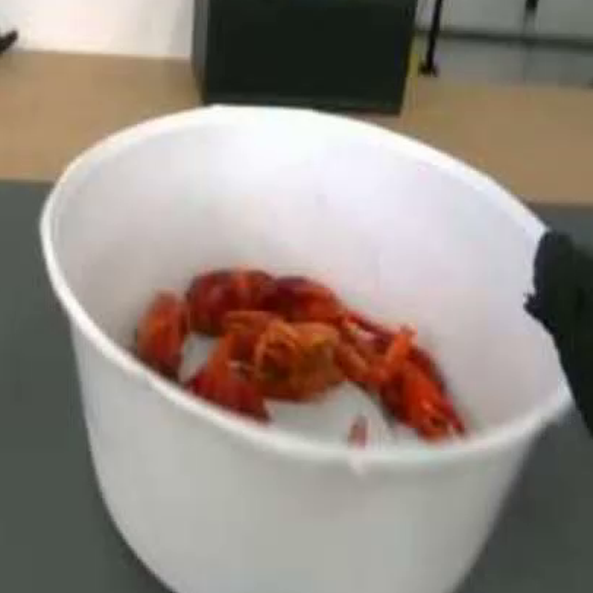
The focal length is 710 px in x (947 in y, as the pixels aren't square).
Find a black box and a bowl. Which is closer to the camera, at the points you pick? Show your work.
Black box: pixel (292, 31), depth: about 65.3 cm
Bowl: pixel (297, 535), depth: about 25.2 cm
Depths: 25.2 < 65.3
Answer: bowl
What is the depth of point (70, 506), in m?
0.329
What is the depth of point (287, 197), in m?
0.405
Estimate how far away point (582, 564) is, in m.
0.332
